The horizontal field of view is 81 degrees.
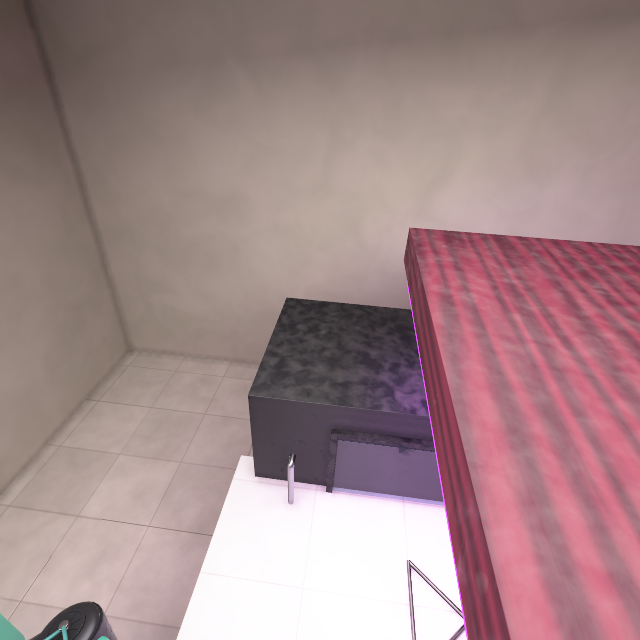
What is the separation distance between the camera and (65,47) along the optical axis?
2.059 meters

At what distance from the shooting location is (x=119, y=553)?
1.880 metres

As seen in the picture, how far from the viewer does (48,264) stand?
2276 millimetres

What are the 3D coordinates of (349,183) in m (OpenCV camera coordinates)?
(0.180, -0.831, 2.269)

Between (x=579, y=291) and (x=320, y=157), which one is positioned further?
(x=320, y=157)

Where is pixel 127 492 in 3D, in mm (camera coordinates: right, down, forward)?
(-1111, 996, 2151)

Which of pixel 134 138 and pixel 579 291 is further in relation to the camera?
pixel 134 138

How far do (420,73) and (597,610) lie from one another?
222.9cm

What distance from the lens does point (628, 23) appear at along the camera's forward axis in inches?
68.34

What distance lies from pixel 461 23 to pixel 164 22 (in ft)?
4.947

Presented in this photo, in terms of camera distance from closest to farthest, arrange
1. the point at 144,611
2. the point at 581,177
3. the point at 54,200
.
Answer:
the point at 144,611 → the point at 581,177 → the point at 54,200

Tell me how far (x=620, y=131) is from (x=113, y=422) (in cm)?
350.8

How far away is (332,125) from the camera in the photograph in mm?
2110

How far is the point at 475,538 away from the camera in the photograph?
0.437 m

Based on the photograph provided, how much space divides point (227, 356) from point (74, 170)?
167.6 centimetres

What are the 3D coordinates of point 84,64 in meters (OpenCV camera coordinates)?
(-1.322, -1.435, 2.093)

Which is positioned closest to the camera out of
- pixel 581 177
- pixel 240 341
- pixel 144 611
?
pixel 144 611

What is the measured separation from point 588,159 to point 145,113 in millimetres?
2530

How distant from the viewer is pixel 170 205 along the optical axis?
2.481 m

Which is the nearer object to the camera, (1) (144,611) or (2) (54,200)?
(1) (144,611)

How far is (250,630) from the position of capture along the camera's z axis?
0.964m

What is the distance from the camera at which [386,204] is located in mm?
2311

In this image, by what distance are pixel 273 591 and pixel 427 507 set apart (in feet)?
1.823
